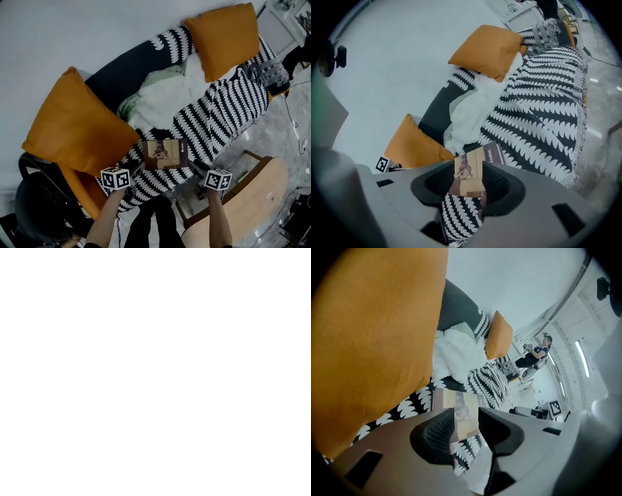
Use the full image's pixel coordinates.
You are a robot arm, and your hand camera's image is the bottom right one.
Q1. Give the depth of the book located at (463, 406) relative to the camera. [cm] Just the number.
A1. 25.4

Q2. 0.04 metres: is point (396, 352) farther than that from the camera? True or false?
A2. True.

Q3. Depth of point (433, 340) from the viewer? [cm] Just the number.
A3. 15.5

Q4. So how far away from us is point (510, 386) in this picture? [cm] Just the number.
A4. 252.8

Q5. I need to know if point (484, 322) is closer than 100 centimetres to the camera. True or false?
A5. True.

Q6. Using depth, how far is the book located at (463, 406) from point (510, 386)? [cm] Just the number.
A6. 281.3

